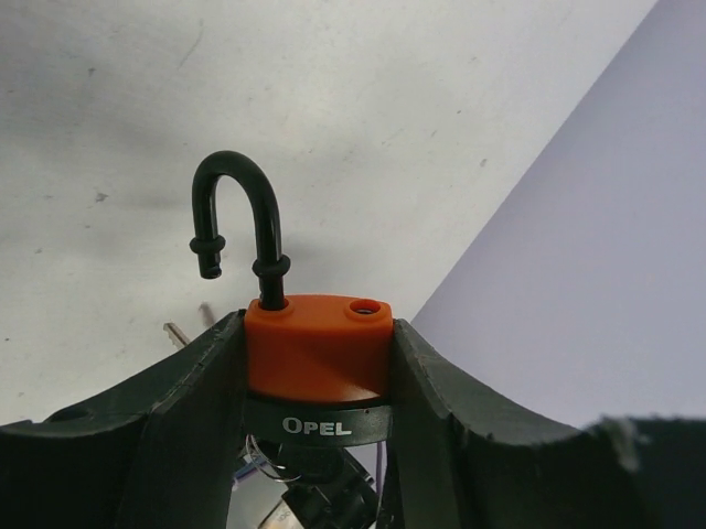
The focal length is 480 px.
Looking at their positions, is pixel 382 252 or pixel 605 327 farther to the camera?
pixel 605 327

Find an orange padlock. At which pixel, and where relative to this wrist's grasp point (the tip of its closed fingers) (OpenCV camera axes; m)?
[317, 344], offset (0.001, 0.003, -0.021)

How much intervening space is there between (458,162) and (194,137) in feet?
0.98

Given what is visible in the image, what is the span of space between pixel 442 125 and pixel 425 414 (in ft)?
1.07

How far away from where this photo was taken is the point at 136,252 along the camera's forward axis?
220 millimetres

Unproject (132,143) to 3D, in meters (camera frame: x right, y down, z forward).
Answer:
(-0.086, -0.047, 0.182)

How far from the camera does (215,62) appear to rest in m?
0.19

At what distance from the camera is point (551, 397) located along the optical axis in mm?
692

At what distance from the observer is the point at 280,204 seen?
0.928ft

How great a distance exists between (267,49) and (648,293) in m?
0.62

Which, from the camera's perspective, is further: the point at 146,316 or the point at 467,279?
the point at 467,279

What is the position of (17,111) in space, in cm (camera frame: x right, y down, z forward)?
(-10.5, -4.8, 14.4)

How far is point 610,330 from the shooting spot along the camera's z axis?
656mm

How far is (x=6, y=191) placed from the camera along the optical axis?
157mm

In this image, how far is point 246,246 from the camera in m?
0.28

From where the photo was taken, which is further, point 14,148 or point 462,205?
point 462,205

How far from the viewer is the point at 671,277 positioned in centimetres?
62.3

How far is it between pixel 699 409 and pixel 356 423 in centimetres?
66.7
